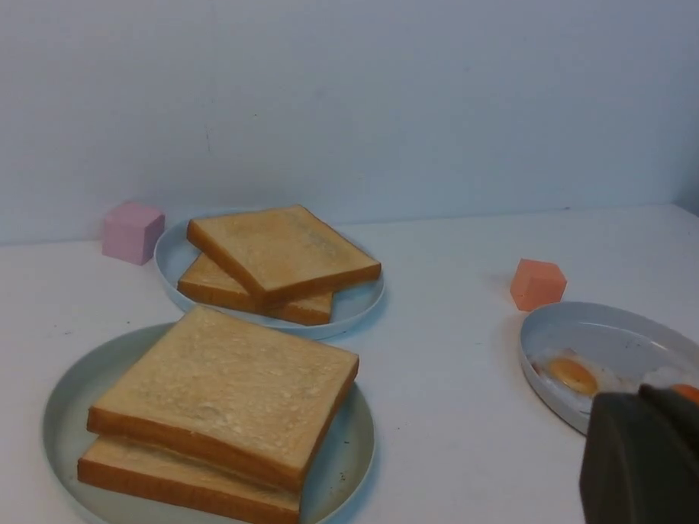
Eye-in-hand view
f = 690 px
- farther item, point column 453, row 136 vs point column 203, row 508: point column 453, row 136
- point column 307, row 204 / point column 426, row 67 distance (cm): 17
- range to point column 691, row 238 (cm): 83
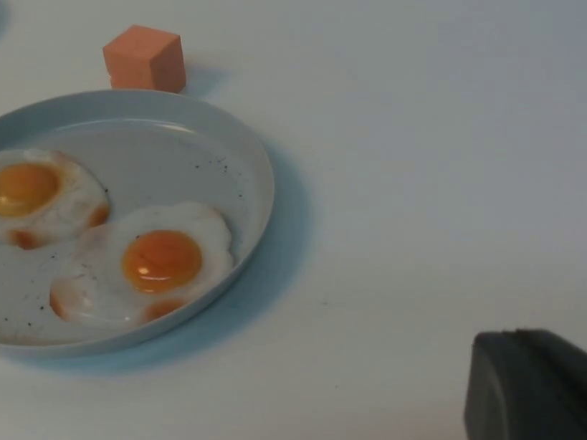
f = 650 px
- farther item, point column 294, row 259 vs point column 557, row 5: point column 557, row 5
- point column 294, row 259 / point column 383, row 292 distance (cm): 5
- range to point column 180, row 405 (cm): 26
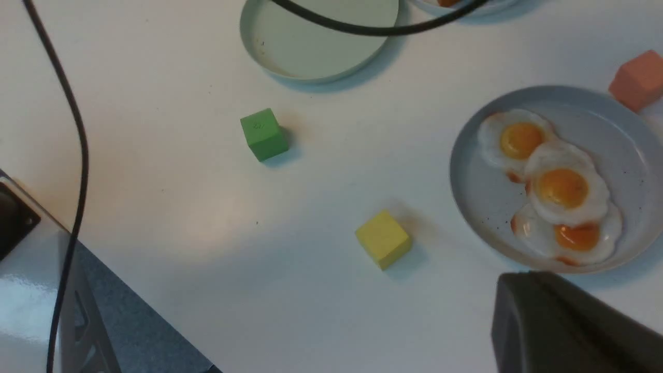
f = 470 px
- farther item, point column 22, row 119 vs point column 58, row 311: point column 22, row 119
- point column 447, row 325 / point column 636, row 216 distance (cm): 19
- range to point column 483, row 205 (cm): 44
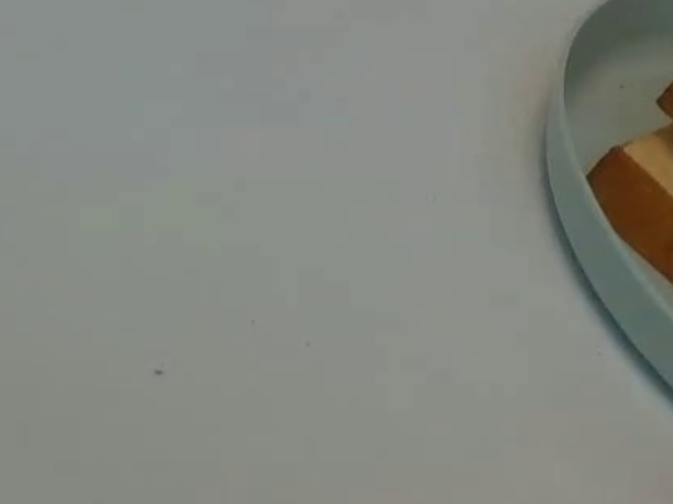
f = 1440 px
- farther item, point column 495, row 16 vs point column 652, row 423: point column 495, row 16
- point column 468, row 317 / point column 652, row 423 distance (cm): 4
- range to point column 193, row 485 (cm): 26
